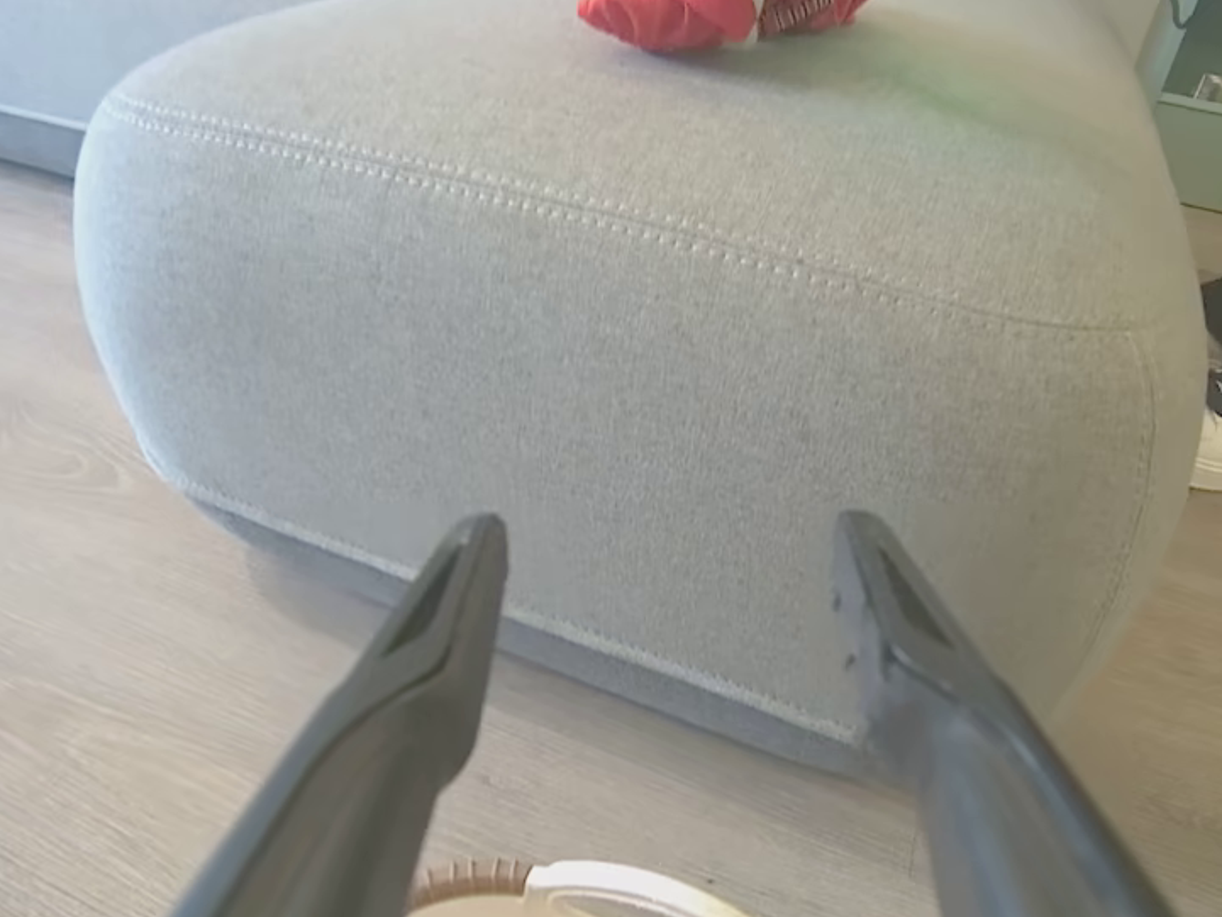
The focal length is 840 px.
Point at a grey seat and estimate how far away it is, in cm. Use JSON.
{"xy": [551, 278], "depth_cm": 34.0}
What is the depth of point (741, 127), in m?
0.355
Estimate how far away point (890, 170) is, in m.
0.339
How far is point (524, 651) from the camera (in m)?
0.494
